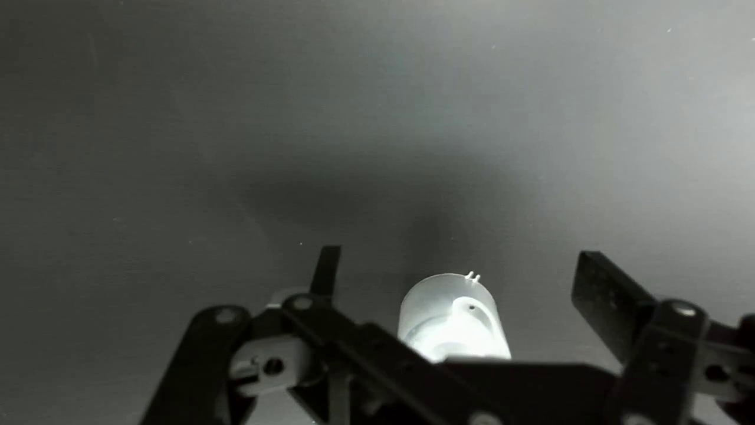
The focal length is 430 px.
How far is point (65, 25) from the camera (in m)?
0.24
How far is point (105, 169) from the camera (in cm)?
26.5
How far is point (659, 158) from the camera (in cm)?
23.3
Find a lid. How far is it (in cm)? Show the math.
Position in the image: (436, 307)
Opposite edges: (398, 319), (498, 315)
Size in pixels = sqrt((498 - 398)**2 + (319 - 315)**2) = 100 px
True size ~ 5.5 cm
Depth = focal length * true size / size in pixels = 430 * 5.5 / 100 = 23.6 cm
